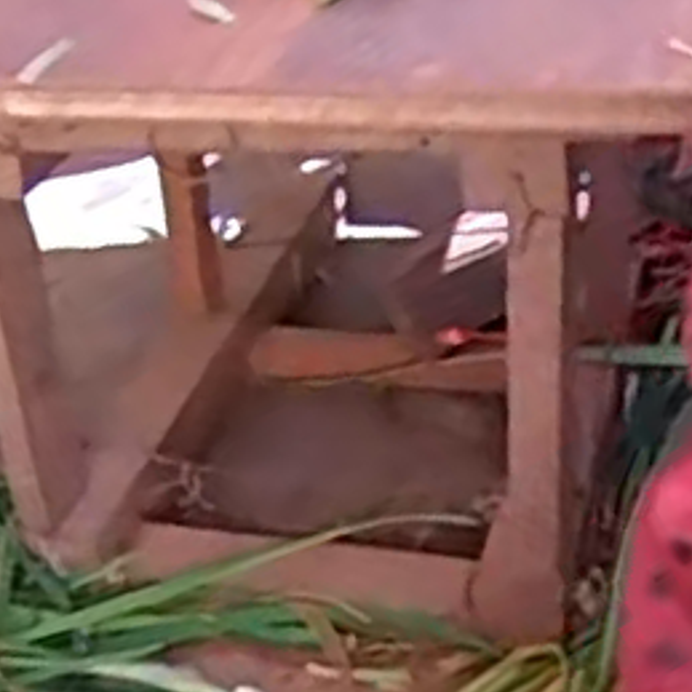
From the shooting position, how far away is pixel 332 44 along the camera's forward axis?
20.40 inches

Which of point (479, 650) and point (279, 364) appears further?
point (279, 364)

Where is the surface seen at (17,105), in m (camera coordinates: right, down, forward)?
(-0.112, -0.082, 0.515)

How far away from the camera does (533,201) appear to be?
1.812ft

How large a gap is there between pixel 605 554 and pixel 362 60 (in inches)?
11.41

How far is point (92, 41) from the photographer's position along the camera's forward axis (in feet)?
1.756

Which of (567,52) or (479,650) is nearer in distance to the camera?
(567,52)

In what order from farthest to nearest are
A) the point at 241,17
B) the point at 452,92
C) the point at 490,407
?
the point at 490,407, the point at 241,17, the point at 452,92

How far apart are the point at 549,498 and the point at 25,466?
235mm

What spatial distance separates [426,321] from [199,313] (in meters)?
0.130

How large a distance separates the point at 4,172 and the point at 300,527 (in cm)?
23.9

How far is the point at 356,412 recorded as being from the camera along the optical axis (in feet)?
2.694

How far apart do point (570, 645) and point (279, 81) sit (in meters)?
0.295

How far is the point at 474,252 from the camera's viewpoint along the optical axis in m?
0.917

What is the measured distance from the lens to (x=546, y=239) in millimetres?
560

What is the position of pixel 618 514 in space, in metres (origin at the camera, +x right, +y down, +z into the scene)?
(0.128, 0.079, 0.698)

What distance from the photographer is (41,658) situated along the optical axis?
2.139 ft

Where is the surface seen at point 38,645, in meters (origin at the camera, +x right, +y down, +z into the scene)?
(-0.135, 0.131, 0.664)

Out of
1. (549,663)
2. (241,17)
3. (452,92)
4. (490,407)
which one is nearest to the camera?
(452,92)

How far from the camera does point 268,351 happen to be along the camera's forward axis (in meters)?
0.850

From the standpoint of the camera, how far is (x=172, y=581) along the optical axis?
0.693m

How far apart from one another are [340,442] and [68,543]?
16.4 centimetres
